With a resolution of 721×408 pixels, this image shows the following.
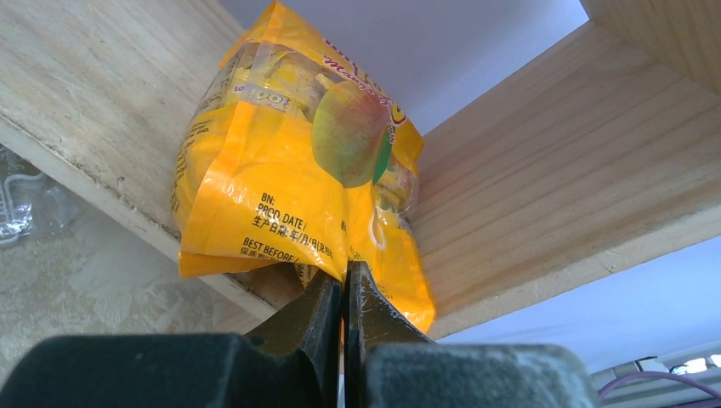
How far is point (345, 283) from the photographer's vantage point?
118 millimetres

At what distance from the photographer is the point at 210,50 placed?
0.243 meters

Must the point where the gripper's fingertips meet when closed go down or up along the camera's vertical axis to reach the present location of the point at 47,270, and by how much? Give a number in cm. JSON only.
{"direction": "down", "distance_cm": 2.7}

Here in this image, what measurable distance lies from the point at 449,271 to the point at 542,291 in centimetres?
4.6

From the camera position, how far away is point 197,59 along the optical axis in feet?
0.748

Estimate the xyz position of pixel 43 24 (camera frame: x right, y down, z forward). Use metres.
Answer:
(-0.145, -0.082, 0.163)

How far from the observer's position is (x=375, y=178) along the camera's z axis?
17.8 cm

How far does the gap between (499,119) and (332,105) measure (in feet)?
0.474

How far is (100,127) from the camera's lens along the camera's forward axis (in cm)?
15.9

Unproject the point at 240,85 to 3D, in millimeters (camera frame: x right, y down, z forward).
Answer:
(-48, -46, 138)

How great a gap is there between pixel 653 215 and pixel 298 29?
0.571ft

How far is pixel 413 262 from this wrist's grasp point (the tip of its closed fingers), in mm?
46

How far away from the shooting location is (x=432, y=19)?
1.087 ft

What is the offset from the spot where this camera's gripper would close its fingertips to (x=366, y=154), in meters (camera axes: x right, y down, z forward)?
(0.008, -0.049, 0.017)

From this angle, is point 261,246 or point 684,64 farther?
point 684,64

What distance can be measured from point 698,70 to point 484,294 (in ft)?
0.415

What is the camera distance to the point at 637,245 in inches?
5.10

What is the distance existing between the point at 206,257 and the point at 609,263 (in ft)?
0.475

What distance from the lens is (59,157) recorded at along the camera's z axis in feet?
0.463

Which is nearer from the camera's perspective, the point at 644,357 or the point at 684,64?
the point at 684,64

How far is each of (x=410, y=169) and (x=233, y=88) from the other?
116 millimetres

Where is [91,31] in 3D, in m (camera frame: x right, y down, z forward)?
(-0.137, -0.088, 0.180)

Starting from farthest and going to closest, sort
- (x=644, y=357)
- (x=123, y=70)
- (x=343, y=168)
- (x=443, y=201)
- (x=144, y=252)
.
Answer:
(x=644, y=357) → (x=144, y=252) → (x=443, y=201) → (x=123, y=70) → (x=343, y=168)

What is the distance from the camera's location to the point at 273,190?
0.117 metres

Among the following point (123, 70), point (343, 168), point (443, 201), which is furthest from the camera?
point (443, 201)

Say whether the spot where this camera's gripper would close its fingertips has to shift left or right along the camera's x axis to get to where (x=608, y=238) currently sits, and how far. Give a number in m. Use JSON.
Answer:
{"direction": "right", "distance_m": 0.099}

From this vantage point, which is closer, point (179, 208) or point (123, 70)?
point (179, 208)
